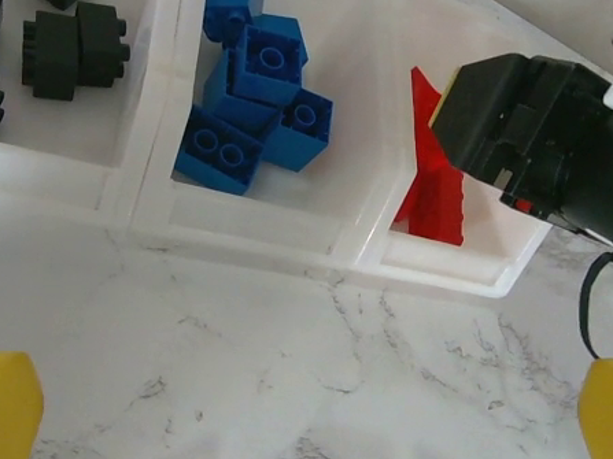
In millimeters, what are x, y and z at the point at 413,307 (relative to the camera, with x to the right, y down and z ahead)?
(70, 51, 352)

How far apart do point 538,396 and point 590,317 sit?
0.099m

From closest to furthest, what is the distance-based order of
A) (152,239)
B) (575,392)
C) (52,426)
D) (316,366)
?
(52,426) → (152,239) → (316,366) → (575,392)

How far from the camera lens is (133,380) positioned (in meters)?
0.258

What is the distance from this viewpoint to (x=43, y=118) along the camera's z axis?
10.83 inches

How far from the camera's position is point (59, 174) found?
231mm

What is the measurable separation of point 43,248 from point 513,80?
0.769ft

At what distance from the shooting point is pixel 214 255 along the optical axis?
0.299m

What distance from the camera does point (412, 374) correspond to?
0.335m

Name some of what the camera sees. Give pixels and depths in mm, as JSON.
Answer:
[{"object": "table", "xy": [321, 344], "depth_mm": 312}, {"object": "containers", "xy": [150, 187], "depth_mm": 243}]

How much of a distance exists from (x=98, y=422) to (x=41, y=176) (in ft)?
0.374

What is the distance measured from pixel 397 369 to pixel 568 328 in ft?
0.565

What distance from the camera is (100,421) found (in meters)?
0.246

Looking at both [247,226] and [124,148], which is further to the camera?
[247,226]

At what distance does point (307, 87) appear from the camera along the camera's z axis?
362 millimetres

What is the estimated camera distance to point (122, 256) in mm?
275

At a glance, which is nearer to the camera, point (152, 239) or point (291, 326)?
point (152, 239)

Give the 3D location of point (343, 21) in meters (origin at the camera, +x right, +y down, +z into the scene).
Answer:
(0.024, -0.133, 0.338)
